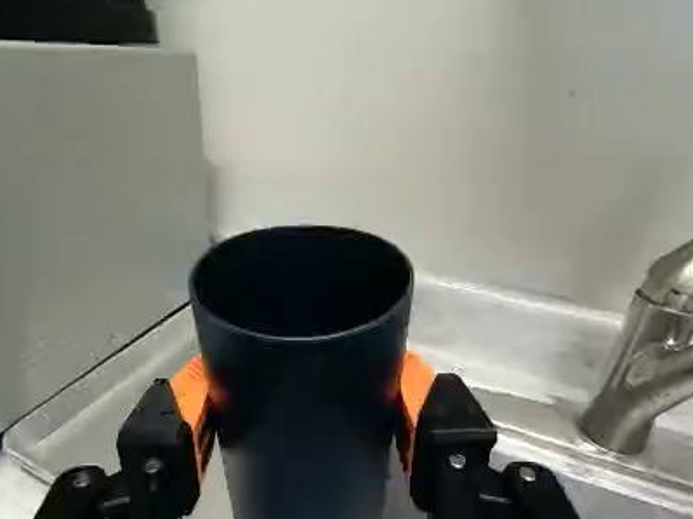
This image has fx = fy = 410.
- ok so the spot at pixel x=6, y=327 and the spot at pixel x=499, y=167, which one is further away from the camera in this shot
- That's the spot at pixel x=499, y=167.
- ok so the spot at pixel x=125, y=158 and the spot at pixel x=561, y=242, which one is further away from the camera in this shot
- That's the spot at pixel x=561, y=242.
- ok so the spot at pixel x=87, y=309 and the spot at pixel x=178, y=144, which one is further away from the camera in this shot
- That's the spot at pixel x=178, y=144.
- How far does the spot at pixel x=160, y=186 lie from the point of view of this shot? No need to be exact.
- Maybe 431 millimetres.
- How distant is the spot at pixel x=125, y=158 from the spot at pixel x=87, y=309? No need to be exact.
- Close to 150 millimetres.
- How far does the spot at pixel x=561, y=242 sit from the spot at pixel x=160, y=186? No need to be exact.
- They're about 430 millimetres apart.
